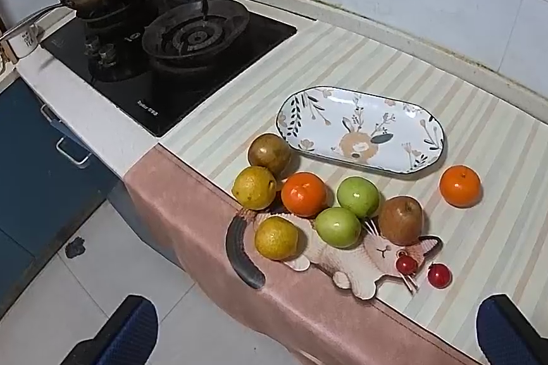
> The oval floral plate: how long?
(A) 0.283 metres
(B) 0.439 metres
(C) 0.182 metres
(A)
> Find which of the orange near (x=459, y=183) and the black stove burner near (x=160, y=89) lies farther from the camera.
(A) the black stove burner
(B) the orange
(A)
